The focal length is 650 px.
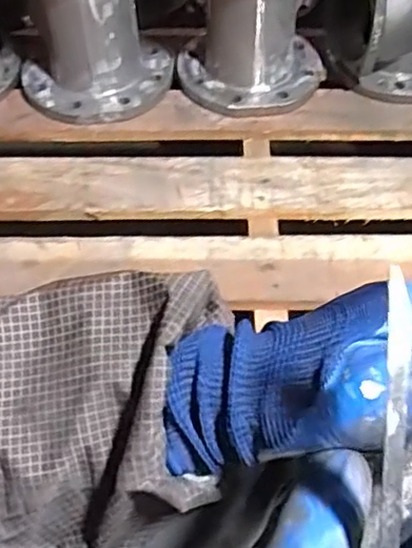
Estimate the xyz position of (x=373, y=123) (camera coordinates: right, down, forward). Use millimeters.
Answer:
(240, -216, 914)

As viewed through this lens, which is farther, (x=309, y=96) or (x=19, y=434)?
(x=309, y=96)

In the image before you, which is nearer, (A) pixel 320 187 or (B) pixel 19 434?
(B) pixel 19 434

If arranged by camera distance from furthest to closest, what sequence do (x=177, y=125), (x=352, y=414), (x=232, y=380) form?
1. (x=177, y=125)
2. (x=232, y=380)
3. (x=352, y=414)

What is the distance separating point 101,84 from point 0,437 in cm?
73.8

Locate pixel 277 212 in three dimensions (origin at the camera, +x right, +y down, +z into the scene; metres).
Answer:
(0.091, -0.078, 0.819)

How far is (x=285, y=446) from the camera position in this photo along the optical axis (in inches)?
9.27

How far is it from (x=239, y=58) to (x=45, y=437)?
2.435 ft

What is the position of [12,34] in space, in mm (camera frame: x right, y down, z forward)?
(-320, -398, 1081)

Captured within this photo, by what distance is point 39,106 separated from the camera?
926 mm

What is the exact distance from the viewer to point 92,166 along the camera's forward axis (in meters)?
0.876

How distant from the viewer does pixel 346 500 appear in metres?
0.220

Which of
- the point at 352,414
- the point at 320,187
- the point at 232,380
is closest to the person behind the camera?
the point at 352,414

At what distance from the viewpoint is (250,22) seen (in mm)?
861

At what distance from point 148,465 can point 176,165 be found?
2.181 feet

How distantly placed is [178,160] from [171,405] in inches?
26.01

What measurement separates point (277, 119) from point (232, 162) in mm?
111

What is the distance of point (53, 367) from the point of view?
10.58 inches

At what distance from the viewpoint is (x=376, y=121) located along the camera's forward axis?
914mm

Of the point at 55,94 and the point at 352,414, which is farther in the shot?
the point at 55,94

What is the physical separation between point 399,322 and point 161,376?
0.308 feet

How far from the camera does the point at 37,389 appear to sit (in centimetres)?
26.8

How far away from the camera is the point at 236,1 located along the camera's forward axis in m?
0.843
